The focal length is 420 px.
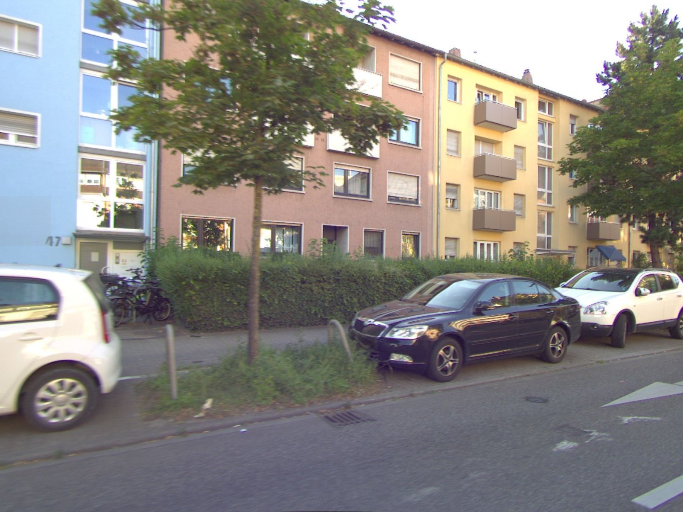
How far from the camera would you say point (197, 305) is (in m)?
8.62

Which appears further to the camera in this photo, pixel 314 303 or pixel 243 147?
pixel 314 303

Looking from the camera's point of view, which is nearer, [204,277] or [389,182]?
[204,277]

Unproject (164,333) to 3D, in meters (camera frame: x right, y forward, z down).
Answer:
(-3.63, 8.48, 1.52)

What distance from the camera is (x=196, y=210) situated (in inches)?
619

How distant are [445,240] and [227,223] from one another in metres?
11.7

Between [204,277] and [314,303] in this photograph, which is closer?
[204,277]

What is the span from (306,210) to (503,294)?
12.2m

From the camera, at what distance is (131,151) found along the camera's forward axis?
14681mm

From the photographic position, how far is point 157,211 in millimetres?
14958

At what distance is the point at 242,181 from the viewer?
6855 millimetres

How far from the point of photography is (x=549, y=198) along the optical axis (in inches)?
1086

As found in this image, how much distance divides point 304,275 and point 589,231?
25414 millimetres

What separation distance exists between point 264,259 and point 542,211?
2295 centimetres

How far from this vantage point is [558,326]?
743cm

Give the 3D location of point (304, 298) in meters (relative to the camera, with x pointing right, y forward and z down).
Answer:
(-0.89, 9.88, 0.97)

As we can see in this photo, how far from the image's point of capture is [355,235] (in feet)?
63.9

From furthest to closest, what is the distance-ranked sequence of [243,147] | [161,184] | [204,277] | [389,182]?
[389,182] > [161,184] > [204,277] > [243,147]

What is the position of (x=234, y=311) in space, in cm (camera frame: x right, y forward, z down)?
(-232, 903, 116)

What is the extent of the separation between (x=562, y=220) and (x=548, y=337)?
23092mm

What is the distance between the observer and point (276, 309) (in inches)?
375

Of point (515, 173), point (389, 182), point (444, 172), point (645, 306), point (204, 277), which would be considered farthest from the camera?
point (515, 173)

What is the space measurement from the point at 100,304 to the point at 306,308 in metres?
5.96
